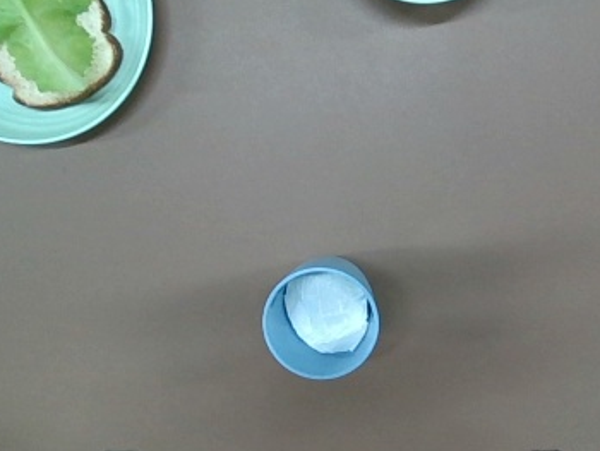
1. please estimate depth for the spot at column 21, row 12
Around 0.519 metres.
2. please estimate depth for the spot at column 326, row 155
Around 0.540 metres.
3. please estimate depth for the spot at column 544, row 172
Around 0.521 metres.
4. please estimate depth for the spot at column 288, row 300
Around 0.553 metres.
